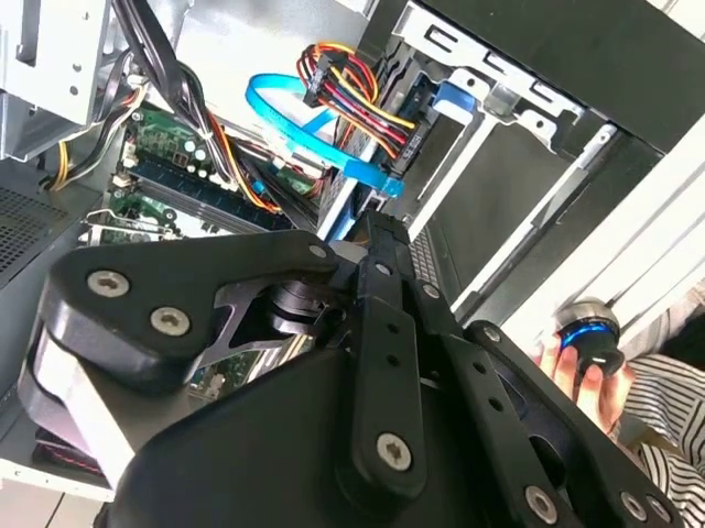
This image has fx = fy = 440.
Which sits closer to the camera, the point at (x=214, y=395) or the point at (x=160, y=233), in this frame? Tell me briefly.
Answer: I'd say the point at (x=160, y=233).
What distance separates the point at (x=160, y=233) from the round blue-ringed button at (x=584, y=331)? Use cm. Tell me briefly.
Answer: Close to 40.9 centimeters.
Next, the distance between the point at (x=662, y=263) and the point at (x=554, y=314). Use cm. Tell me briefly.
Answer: 10.9 centimeters or so.
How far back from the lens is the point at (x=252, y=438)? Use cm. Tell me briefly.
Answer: Close to 6.3 centimeters.
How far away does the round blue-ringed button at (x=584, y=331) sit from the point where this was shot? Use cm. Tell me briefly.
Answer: Approximately 42.9 centimeters.
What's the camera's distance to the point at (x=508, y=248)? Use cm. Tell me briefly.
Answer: That's 21.0 centimeters.
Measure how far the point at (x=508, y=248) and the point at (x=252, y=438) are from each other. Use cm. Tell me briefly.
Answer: Best guess: 17.5 centimeters.
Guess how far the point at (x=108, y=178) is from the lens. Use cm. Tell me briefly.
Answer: The depth is 36.4 centimeters.
